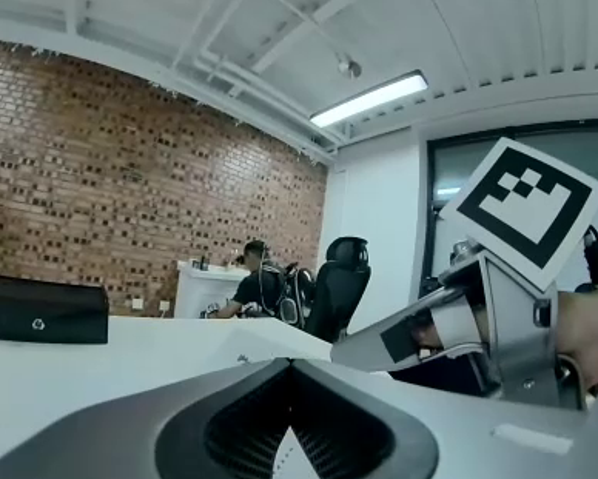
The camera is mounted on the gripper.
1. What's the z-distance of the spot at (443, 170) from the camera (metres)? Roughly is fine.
2.44 metres
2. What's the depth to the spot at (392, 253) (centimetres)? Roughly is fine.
243 centimetres
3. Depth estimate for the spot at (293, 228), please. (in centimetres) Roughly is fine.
292 centimetres
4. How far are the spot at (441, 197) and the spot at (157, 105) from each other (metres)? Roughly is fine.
3.08 metres
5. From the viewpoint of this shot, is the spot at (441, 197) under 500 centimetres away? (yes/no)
Yes
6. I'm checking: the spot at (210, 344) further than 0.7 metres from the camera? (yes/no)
No
